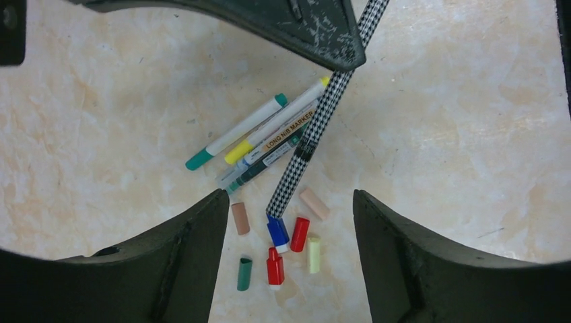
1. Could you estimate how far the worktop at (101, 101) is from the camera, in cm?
33.3 centimeters.
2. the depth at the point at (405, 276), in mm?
81 millimeters.
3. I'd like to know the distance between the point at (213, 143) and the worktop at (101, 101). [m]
0.161 meters.
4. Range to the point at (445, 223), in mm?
235 millimeters.
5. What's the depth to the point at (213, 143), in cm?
28.3 centimeters.
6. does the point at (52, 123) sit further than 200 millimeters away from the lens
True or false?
True.
